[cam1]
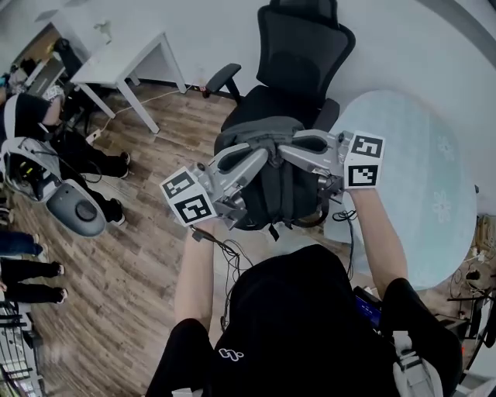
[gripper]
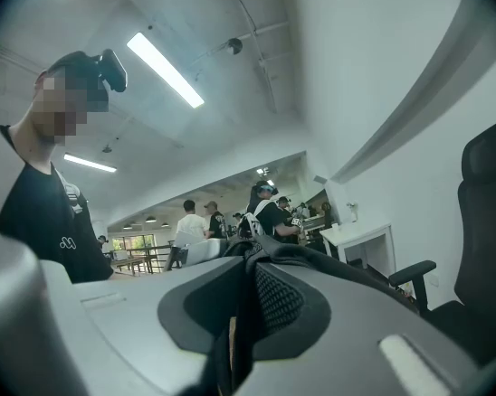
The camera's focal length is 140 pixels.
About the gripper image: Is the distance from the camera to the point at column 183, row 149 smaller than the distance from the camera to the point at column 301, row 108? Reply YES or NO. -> NO.
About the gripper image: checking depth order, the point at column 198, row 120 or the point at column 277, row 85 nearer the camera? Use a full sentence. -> Checking the point at column 198, row 120 against the point at column 277, row 85, the one with less depth is the point at column 277, row 85.
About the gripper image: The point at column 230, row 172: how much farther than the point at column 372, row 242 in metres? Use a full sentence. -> Depth-wise, the point at column 230, row 172 exceeds the point at column 372, row 242 by 1.39 m.
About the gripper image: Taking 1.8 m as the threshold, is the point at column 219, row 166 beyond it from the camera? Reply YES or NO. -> YES.
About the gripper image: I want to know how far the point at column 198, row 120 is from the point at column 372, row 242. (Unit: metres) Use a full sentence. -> The distance of the point at column 198, row 120 from the point at column 372, row 242 is about 3.50 m.
